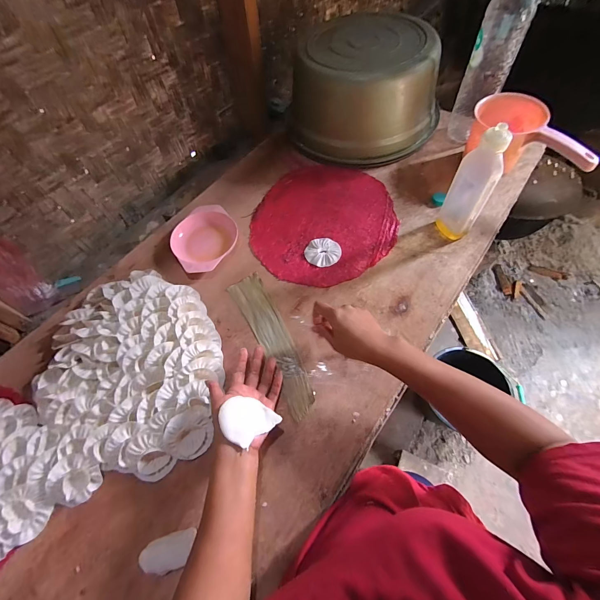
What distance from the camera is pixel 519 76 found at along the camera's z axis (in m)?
1.57

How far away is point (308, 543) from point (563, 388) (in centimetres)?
151.6

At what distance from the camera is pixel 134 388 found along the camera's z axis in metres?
0.52

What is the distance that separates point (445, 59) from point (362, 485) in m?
2.16

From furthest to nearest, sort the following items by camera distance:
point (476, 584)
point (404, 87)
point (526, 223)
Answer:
point (526, 223)
point (404, 87)
point (476, 584)

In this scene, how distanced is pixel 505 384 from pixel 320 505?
1.07 metres

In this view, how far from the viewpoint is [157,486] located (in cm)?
46.5

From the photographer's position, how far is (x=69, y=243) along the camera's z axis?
0.76 metres

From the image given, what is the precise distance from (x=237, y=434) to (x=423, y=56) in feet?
2.70

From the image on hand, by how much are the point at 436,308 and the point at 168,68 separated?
0.83 metres

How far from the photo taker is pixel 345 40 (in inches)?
29.16

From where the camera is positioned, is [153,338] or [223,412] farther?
[153,338]

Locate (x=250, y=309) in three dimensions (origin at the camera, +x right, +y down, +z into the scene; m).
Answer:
(-0.098, 0.019, 0.608)

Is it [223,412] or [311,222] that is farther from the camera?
[311,222]

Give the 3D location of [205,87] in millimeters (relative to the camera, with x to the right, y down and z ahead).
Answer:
(-258, -579, 832)

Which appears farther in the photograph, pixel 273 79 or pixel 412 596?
pixel 273 79

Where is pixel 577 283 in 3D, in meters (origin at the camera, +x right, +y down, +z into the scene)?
(1.443, -0.087, 1.587)

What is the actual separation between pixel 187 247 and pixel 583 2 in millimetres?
1935

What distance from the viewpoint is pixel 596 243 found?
1.58 meters

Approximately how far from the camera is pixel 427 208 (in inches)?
27.43

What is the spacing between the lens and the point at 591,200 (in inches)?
62.51

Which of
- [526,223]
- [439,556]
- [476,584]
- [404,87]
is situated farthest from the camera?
[526,223]

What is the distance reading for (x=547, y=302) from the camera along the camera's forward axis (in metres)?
1.58
